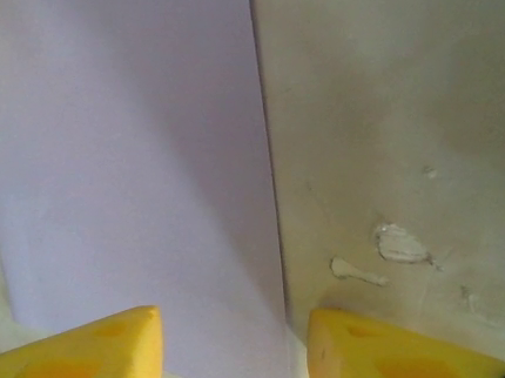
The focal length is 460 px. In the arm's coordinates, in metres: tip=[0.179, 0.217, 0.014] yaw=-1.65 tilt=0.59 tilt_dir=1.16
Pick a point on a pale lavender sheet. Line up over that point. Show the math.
Pale lavender sheet: pixel (102, 33)
Going straight down, the gripper lands at: (255, 312)
Error right in the picture ~ -0.039 m
Error up in the picture ~ 0.057 m
Picture right, in the arm's axes = (cos(yaw), sin(yaw)) = (cos(-1.65), sin(-1.65)) = (-0.079, -0.997)
Picture up, in the arm's axes = (-sin(yaw), cos(yaw)) = (0.997, -0.079)
Move = error right * picture right + error up * picture up = -0.039 * (-0.079, -0.997) + 0.057 * (0.997, -0.079) = (0.060, 0.034) m
New position = tip + move = (0.179, 0.217) + (0.060, 0.034) = (0.239, 0.251) m
Length of the move = sqrt(0.060**2 + 0.034**2) = 0.069 m
Already lined up (within 0.02 m)? 0.069 >= 0.02, so no
